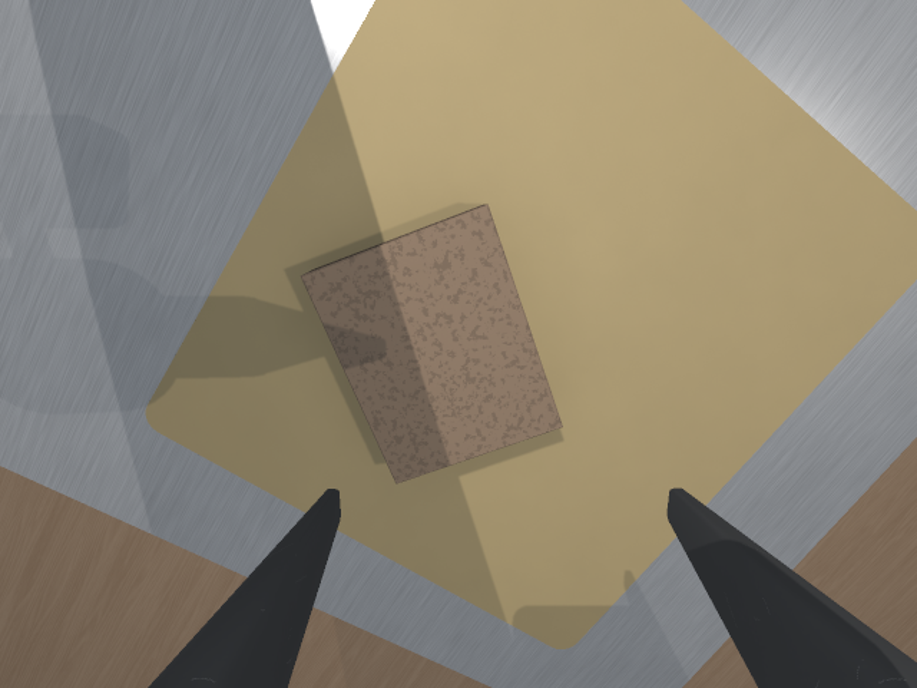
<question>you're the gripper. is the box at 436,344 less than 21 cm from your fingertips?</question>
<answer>yes</answer>
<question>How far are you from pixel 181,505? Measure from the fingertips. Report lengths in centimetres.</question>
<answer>26.6</answer>
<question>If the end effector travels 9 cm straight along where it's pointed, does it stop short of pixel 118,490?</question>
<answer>yes</answer>
